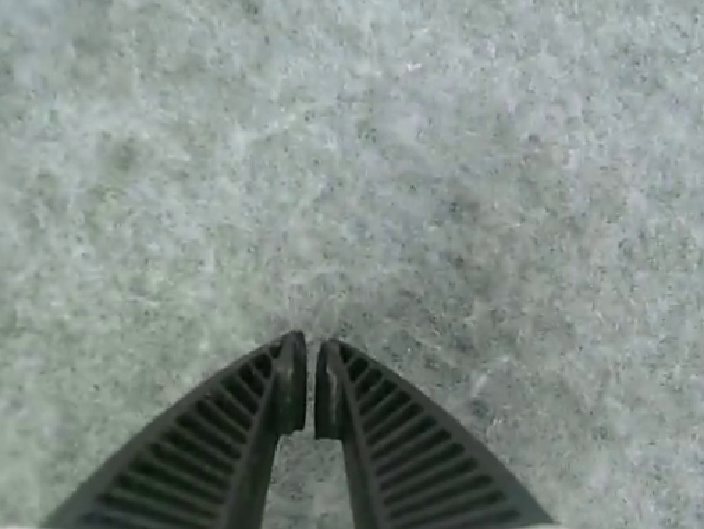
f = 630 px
Let me know the depth of point x=173, y=444. Answer in meters. Leave out the unit. -> 0.097
camera to point x=534, y=334 distance pls
Answer in meters. Leave out the unit. -> 0.173
Is it the case that point x=135, y=461 is closer to the camera than point x=14, y=444? Answer yes or no. -> yes
From this vantage point, how far off is point x=347, y=22? Answer in meters. Leave out the unit. -> 0.170
How far away does point x=16, y=155 sit from the point where this was shot? Answer in meters. Leave out the unit. -> 0.137
